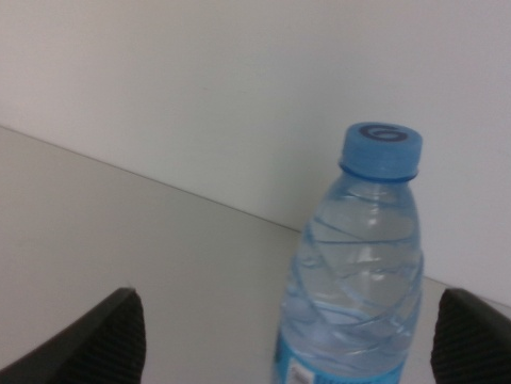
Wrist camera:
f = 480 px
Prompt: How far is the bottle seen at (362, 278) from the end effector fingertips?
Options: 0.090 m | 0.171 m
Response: 0.090 m

